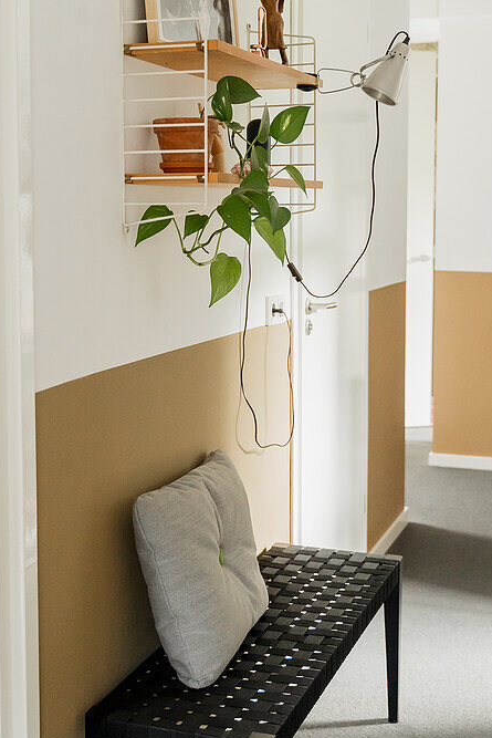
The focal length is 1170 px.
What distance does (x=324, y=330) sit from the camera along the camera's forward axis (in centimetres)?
382

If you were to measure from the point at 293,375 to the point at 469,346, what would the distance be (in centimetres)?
305

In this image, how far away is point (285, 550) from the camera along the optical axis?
124 inches

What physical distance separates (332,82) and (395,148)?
0.97 meters

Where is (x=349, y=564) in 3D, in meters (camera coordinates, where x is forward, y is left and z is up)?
(3.03, -0.27, -0.51)

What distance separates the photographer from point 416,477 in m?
6.17

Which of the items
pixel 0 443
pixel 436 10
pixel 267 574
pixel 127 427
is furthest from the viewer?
pixel 436 10

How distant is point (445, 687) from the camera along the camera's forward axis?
3.45 metres

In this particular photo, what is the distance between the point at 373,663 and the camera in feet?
11.9

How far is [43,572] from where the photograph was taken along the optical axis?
79.2 inches

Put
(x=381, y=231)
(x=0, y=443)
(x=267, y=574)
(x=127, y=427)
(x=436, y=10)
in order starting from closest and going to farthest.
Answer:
(x=0, y=443)
(x=127, y=427)
(x=267, y=574)
(x=381, y=231)
(x=436, y=10)

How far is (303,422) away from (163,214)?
57.2 inches

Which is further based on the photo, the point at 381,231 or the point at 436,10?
the point at 436,10

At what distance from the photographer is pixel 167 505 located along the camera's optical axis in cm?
228

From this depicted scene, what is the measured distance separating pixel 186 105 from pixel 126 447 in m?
0.80

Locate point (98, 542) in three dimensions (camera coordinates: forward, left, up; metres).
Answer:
(2.22, 0.28, -0.33)

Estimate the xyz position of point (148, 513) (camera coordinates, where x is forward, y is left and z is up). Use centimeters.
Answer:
(223, 19, -28)

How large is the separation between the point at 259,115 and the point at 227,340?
0.62m

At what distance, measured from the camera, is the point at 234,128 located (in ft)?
7.69

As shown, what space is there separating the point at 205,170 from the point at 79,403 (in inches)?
20.5

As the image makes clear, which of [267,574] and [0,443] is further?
[267,574]

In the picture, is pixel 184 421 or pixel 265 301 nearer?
pixel 184 421

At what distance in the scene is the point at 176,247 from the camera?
8.35 ft
